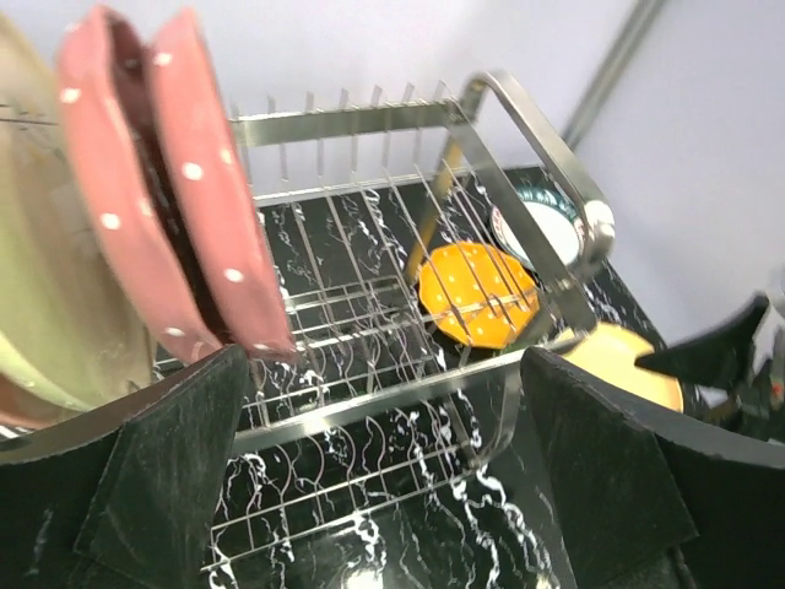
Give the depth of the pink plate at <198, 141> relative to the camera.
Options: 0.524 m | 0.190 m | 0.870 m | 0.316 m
0.190 m
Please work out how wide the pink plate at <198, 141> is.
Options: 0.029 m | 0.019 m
0.029 m
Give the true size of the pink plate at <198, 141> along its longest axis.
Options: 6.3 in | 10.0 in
6.3 in
